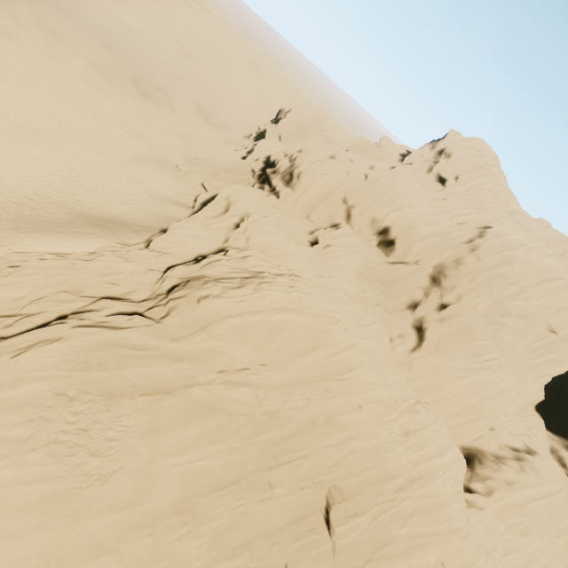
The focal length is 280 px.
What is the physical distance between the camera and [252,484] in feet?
48.6

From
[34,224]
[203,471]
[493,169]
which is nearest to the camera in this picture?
[203,471]

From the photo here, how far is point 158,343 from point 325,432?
32.5 ft

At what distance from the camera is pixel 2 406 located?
382 inches

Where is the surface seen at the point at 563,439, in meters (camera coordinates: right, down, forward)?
(30.25, 16.88, 30.78)

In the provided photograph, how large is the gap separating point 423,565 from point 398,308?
17515 mm

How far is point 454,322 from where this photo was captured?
23.7 m

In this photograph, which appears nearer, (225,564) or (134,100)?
(225,564)

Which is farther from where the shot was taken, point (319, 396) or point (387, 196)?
point (387, 196)

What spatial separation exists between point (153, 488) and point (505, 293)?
30.7 metres

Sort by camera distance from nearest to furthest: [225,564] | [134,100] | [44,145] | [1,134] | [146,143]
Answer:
1. [225,564]
2. [1,134]
3. [44,145]
4. [146,143]
5. [134,100]

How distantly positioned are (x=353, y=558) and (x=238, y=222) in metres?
23.2

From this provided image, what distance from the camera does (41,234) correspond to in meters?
21.4

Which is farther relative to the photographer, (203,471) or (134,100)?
(134,100)

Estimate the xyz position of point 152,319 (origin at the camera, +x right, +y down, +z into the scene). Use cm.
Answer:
(-631, 172, 1360)

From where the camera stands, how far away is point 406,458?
1772 centimetres

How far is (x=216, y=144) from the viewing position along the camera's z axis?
2130 inches

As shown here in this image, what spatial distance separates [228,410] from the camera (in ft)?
44.4

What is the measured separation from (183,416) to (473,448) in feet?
87.6

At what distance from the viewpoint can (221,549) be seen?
1439 cm

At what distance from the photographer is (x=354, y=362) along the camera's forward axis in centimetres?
1711

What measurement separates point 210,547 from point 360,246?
23.5m

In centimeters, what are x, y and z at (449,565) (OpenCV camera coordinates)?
(1067, 1817, 1831)
